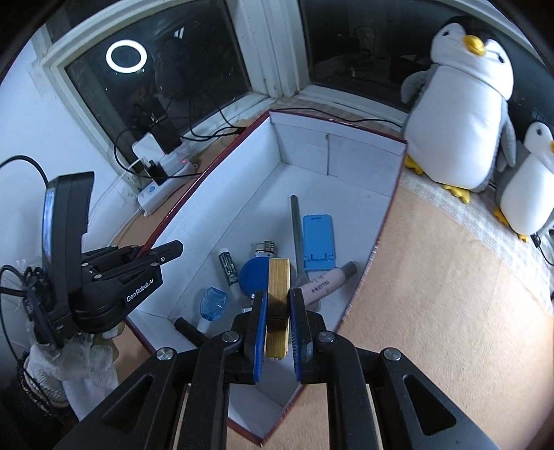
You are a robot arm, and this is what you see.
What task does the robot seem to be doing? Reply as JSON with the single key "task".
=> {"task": "picking up or placing a small gold-coloured object over a white box of small items"}
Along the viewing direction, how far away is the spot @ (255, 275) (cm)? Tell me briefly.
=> I'd estimate 22.6 cm.
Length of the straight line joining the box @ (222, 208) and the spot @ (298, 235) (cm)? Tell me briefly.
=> It's about 10.3 cm.
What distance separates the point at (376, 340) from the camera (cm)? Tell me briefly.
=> The depth is 19.5 cm.
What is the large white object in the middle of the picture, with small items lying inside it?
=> An open box or tray
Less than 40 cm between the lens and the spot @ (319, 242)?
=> yes
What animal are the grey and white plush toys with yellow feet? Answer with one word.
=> Penguin
